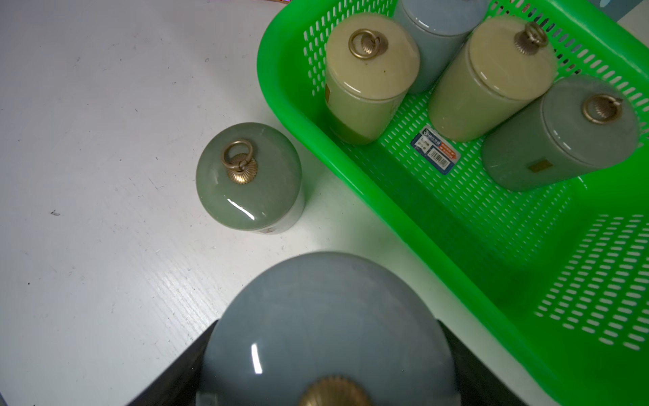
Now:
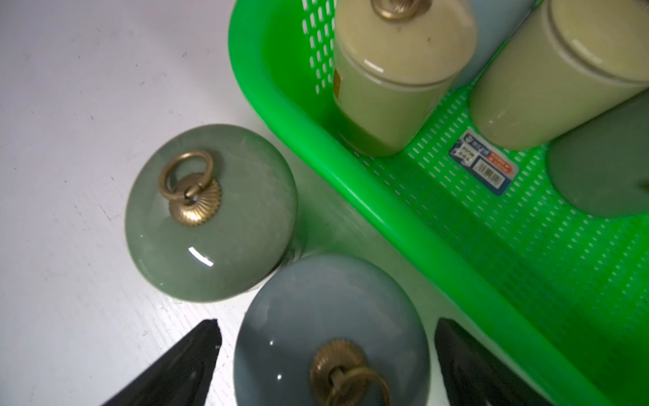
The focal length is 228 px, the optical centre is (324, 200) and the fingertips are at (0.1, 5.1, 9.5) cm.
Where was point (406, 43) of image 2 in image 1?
[370, 73]
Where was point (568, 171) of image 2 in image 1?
[493, 158]
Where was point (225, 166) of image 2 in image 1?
[258, 149]
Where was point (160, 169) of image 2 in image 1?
[219, 150]
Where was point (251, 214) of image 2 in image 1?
[275, 178]
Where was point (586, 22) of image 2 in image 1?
[488, 60]
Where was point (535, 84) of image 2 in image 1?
[463, 97]
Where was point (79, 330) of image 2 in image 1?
[142, 267]
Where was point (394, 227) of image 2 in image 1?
[369, 197]
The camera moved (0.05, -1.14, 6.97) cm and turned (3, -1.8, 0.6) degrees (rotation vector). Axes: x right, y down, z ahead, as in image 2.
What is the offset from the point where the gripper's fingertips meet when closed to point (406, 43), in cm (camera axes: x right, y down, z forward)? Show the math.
Match in image 1: (370, 73)
Lens distortion: small
With the camera's turn undone = (370, 73) rotated by (-3, 1.8, -0.6) degrees = (375, 87)
Parallax in y = 87 − 43 = 44 px
Pixels from centre = 87 − 200 = -113 px
Depth = (focal length × move down − pixels from centre × move ahead) / parallax = (228 × (-1.14) − (-113) × 6.97) / 44 = (-259.92 − (-787.61)) / 44 = 527.69 / 44 = 12.0 cm
Right of the camera ≈ 4.3 cm
Down from the camera ≈ -7.7 cm
From the fingertips = (right, down, depth) − fingertips = (4.3, -7.7, 12.0) − (0.1, 5.1, 9.5) = (4.2, -12.8, 2.5) cm
Between the fingers? no
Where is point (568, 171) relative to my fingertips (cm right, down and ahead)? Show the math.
Match in image 1: (493, 158)
Lens distortion: small
With the camera's turn undone = (493, 158) rotated by (-3, 1.8, -0.6) degrees = (502, 168)
Parallax in x = 502 − 568 = -66 px
Pixels from centre = 502 − 324 = 178 px
Depth = (focal length × move right − pixels from centre × move ahead) / parallax = (228 × 0.05 − 178 × 6.97) / (-66) = (11.4 − 1240.66) / (-66) = -1229.26 / (-66) = 18.6 cm
Right of the camera ≈ 19.9 cm
Down from the camera ≈ -2.2 cm
From the fingertips = (right, down, depth) − fingertips = (19.9, -2.2, 18.6) − (0.1, 5.1, 9.5) = (19.8, -7.3, 9.1) cm
Between the fingers? no
